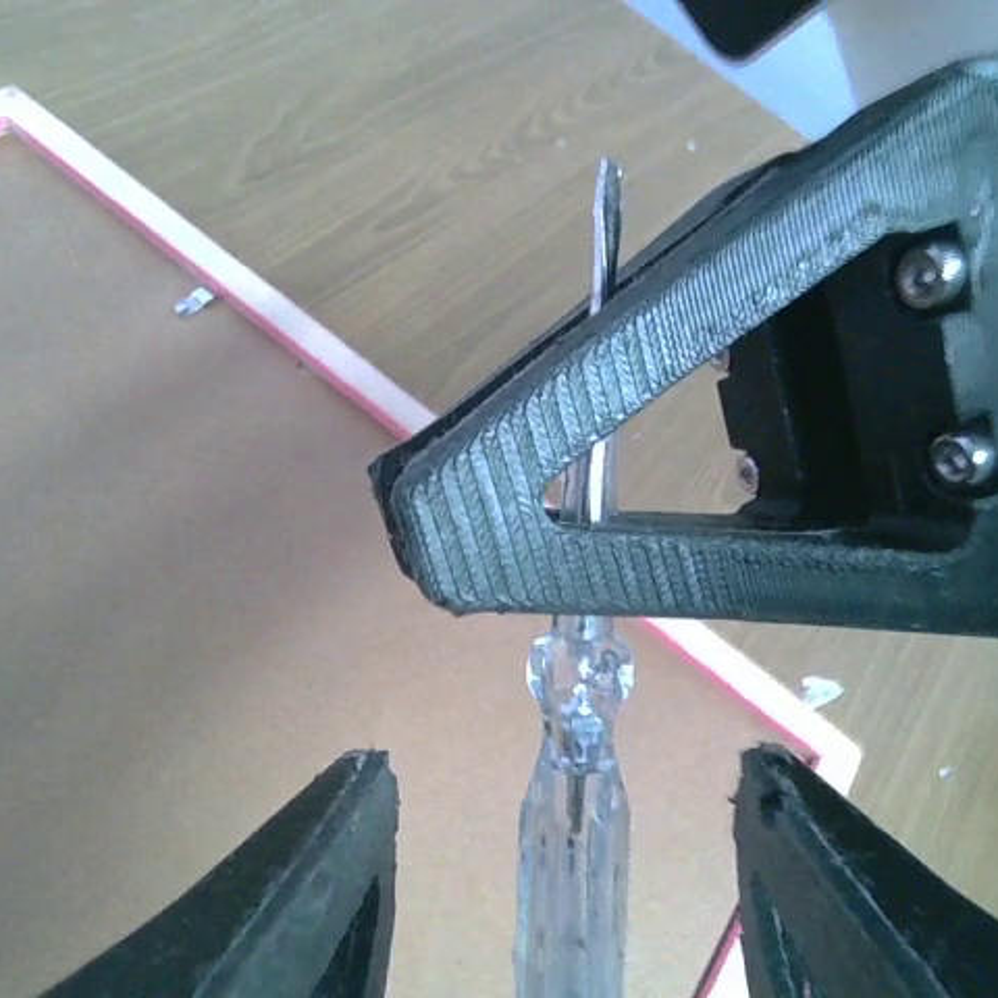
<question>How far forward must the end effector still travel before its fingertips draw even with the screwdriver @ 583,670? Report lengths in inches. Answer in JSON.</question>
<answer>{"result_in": 0.4}</answer>
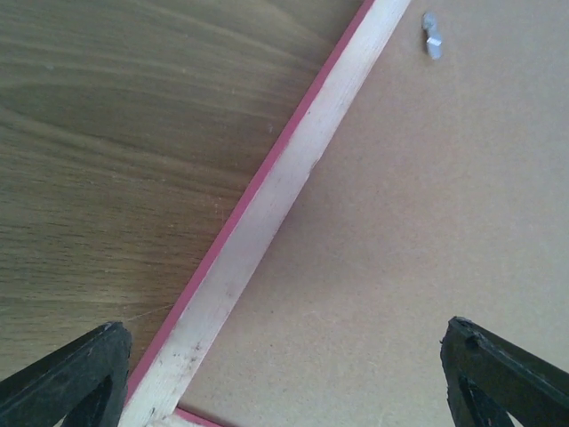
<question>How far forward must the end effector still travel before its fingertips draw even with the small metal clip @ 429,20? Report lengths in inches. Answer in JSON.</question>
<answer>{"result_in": 5.3}</answer>
